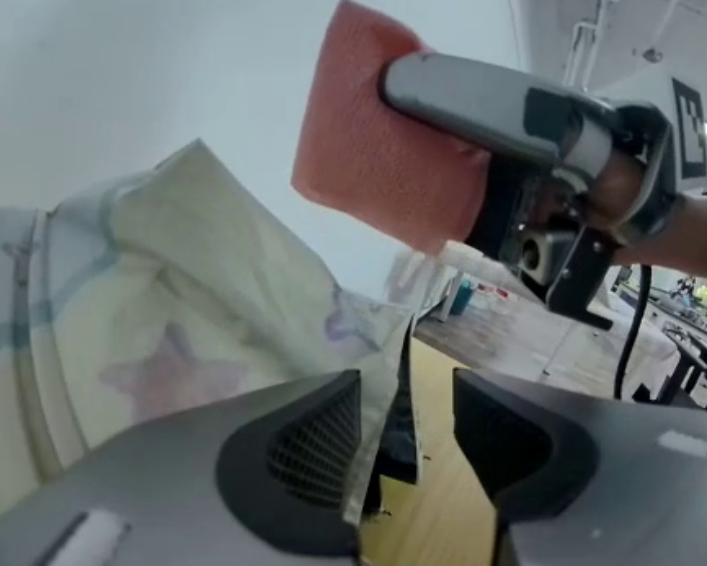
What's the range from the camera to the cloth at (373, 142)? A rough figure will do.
Roughly 114 mm from the viewpoint.
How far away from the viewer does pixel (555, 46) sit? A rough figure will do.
Somewhere near 1271 mm.
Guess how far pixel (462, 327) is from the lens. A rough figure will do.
Its depth is about 1745 mm.
